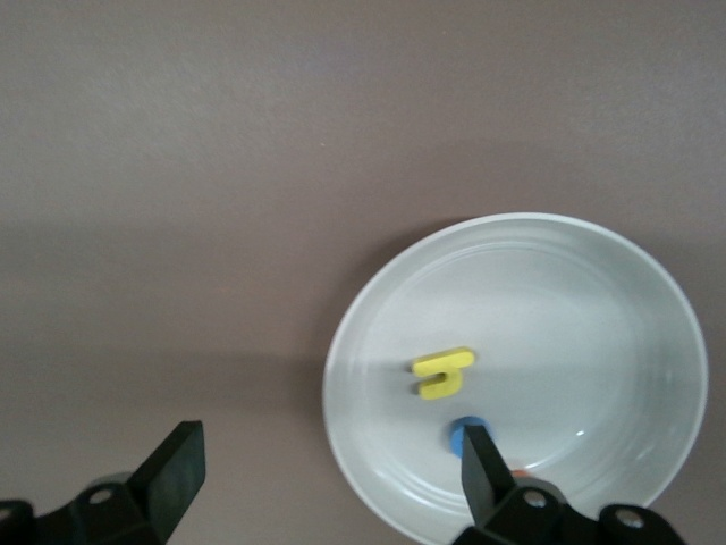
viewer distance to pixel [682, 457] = 23.0 cm
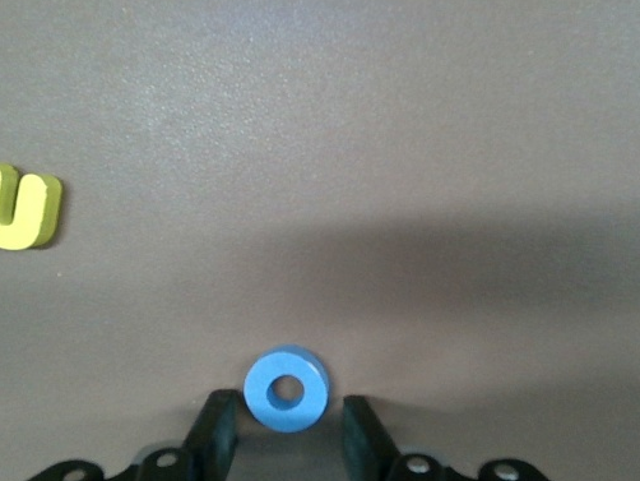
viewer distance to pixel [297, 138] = 14.4 cm
